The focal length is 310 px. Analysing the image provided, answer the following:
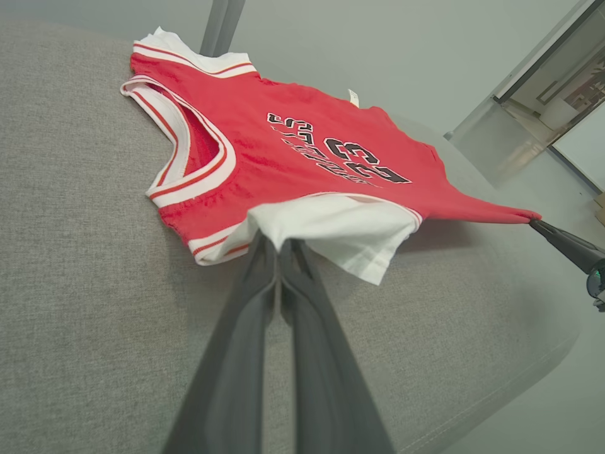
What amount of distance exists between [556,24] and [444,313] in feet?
4.025

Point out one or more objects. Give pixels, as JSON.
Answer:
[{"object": "floor", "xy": [590, 391]}]

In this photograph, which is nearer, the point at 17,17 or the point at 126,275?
the point at 126,275

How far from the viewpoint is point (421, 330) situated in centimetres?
29.8

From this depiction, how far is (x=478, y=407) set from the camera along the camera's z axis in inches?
12.00

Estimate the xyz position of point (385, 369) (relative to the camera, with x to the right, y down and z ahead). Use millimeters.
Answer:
(66, 113, 256)

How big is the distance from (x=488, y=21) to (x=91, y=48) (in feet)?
3.535

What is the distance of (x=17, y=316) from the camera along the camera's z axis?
0.143 meters

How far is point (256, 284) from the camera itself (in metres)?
0.079

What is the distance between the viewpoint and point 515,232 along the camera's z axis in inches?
21.69

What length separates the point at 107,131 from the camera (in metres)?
0.233

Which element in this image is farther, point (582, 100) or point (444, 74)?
point (582, 100)

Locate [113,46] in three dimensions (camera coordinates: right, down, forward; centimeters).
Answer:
(-21.5, -20.7, 31.8)

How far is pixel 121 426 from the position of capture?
14.8 centimetres

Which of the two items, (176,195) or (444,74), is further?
(444,74)

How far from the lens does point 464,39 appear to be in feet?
3.097

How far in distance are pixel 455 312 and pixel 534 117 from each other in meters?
4.996

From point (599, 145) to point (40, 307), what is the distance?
4.977 meters
